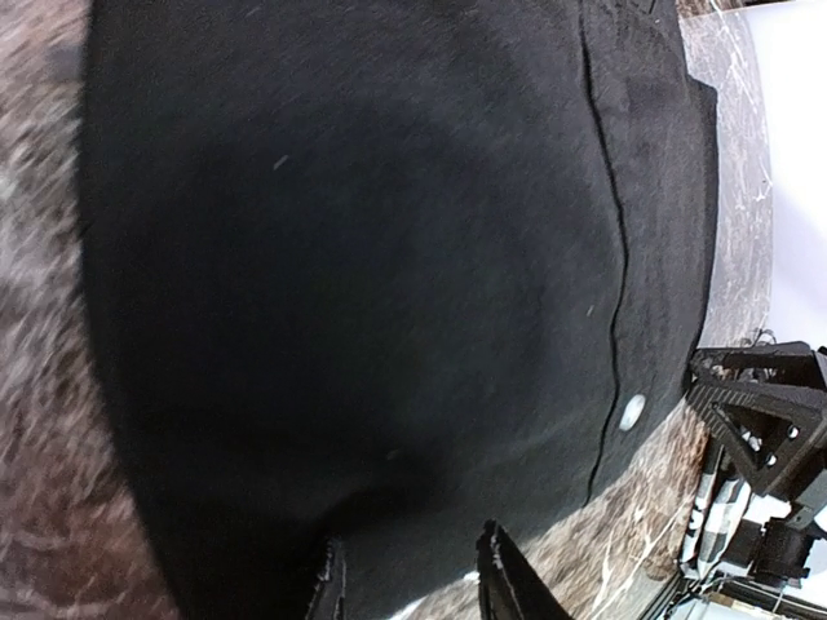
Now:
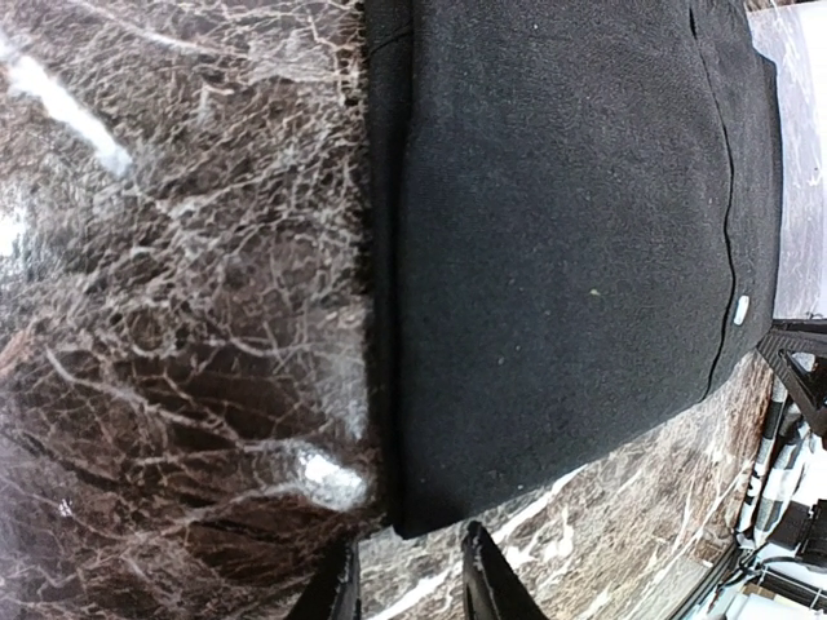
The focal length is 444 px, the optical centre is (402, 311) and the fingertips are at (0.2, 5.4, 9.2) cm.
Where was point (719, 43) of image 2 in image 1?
[634, 80]
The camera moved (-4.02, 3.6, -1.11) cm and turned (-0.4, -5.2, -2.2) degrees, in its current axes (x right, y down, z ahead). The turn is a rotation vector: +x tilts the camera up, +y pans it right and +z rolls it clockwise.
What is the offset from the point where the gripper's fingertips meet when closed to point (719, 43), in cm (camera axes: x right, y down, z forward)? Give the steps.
Same point in image 1: (634, 80)
Lens distortion: too large to triangulate
Depth by eye: about 14.4 cm
Right of the camera: about 14.9 cm
Down from the camera: about -12.6 cm
From the fingertips = (right, down, depth) - fingertips = (14.9, -12.6, 14.4) - (0.2, 5.4, 9.2) = (14.7, -18.0, 5.2) cm
Between the fingers? no
